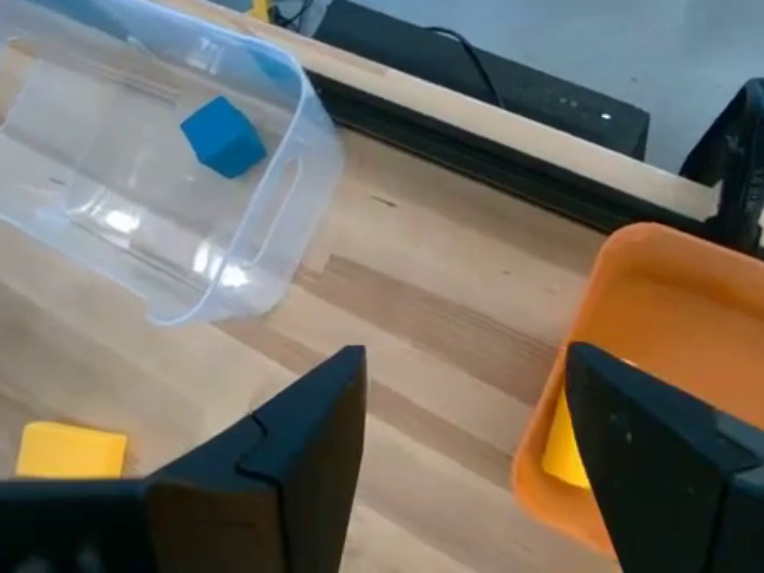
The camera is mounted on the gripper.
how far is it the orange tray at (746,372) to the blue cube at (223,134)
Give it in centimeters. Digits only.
30.2

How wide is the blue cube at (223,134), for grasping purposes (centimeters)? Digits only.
3.7

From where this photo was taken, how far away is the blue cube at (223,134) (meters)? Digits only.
0.306

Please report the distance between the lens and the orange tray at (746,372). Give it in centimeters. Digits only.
26.5

